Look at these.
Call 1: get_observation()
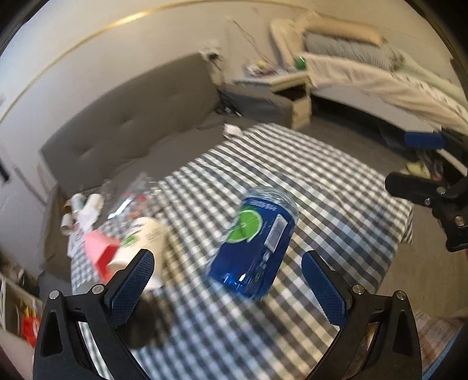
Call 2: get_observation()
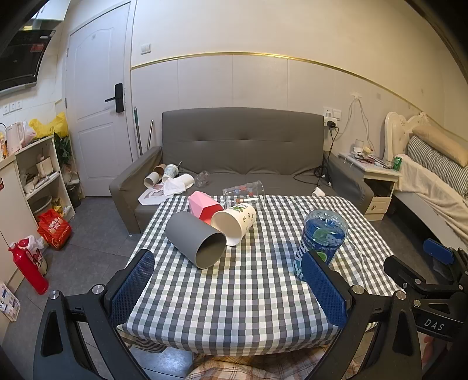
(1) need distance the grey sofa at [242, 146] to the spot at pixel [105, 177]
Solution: 134.9 cm
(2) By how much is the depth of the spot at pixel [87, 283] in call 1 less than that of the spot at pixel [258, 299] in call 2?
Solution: 7.7 cm
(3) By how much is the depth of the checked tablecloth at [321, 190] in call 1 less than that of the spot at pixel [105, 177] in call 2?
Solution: 123.7 cm
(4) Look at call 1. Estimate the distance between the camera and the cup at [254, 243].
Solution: 15.5 cm
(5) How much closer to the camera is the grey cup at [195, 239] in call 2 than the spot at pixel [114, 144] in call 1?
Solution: 57.0 cm
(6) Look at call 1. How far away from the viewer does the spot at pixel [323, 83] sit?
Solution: 103.1 cm
